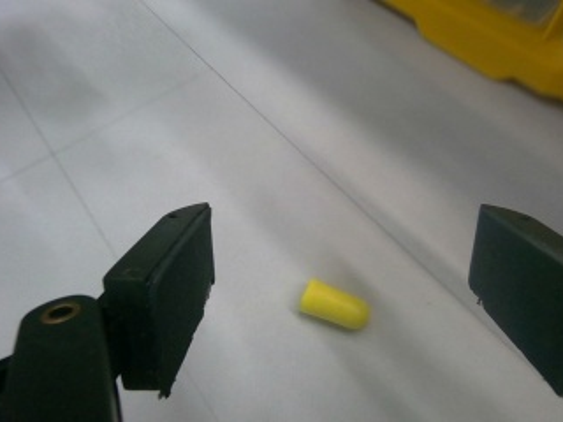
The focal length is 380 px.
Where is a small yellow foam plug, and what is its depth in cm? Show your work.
Pixel: (331, 305)
Endpoints: (305, 293), (368, 319)
Apparent span = √((368 - 305)² + (319 - 293)²) = 68 px
Physical span ≈ 2.4 cm
Distance from the camera = focal length × physical span / apparent span = 380 × 2.4 / 68 = 13.4 cm
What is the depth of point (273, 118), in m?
0.194
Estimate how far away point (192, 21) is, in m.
0.236
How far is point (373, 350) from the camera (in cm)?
13.6
